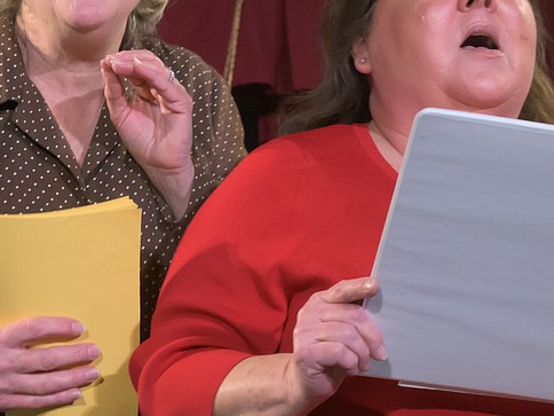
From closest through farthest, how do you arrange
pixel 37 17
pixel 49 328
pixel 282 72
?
pixel 49 328
pixel 37 17
pixel 282 72

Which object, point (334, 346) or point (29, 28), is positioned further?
point (29, 28)

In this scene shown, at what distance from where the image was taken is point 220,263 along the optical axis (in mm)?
1357

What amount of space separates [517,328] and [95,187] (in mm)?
582

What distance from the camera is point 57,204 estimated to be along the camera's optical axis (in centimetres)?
153

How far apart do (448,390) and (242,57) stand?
2866 millimetres

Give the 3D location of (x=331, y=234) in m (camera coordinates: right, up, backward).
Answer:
(0.06, -0.03, -1.39)

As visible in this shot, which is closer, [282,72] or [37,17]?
[37,17]

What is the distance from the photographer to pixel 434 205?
113 cm

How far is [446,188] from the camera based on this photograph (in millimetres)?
1120

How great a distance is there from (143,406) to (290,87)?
2.89m

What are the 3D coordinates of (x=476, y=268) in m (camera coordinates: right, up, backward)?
(0.18, -0.06, -1.17)

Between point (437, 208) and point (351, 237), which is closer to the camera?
point (437, 208)

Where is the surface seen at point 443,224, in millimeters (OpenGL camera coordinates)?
(148, -14, -1141)

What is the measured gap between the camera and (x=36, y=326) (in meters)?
1.36

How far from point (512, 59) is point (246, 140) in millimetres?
2785

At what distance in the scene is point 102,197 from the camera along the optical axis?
1558mm

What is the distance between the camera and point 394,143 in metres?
1.58

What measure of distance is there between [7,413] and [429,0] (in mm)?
688

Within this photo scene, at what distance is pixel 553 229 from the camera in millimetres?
1151

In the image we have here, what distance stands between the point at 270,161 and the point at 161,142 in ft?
0.57

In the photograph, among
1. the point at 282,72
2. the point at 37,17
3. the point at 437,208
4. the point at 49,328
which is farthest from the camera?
the point at 282,72

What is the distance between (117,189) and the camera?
5.16ft
